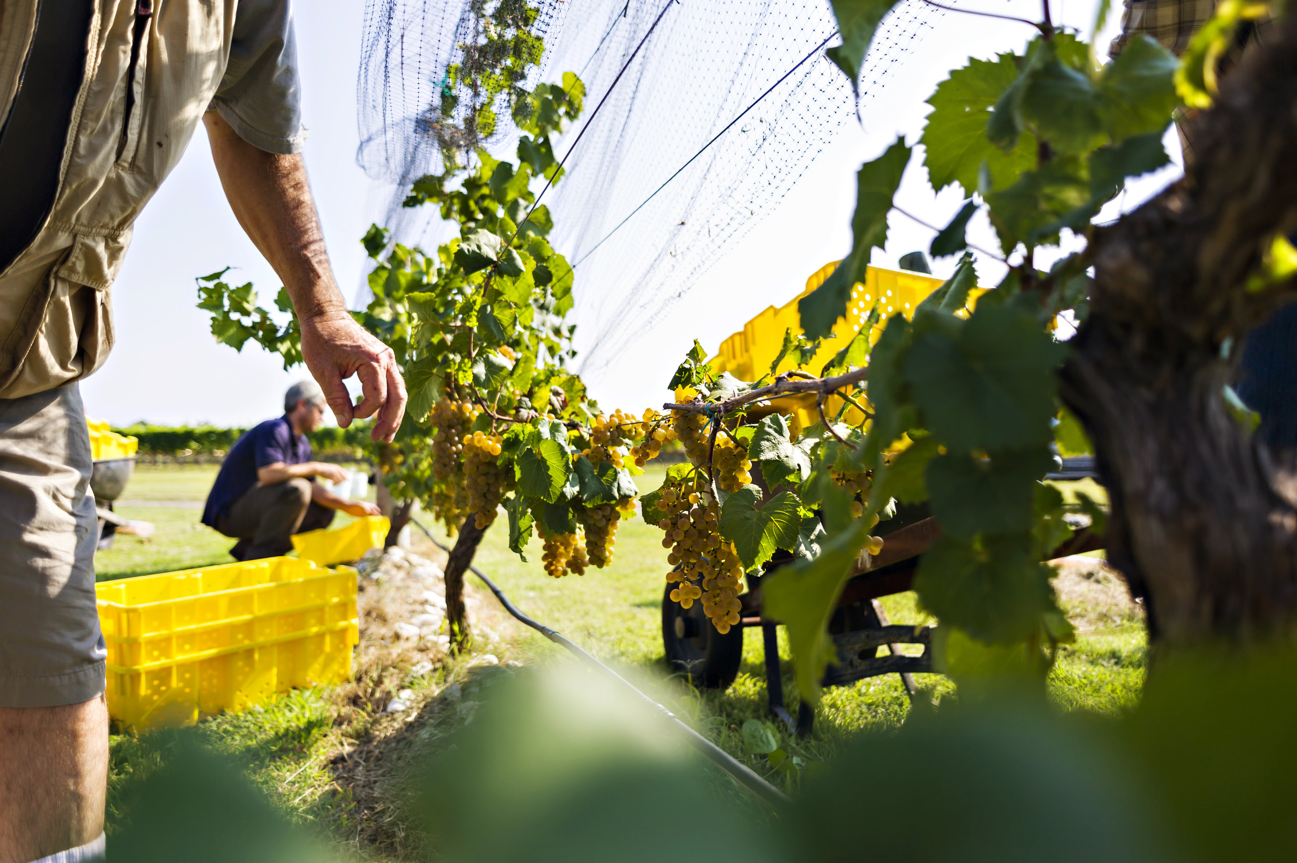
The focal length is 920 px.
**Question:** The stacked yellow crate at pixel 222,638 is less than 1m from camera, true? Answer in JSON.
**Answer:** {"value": false}

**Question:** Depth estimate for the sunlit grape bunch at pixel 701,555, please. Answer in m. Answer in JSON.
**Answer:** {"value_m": 1.26}

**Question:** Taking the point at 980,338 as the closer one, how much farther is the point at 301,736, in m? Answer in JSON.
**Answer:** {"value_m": 1.41}

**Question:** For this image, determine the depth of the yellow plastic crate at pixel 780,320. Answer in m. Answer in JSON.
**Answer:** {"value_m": 1.66}

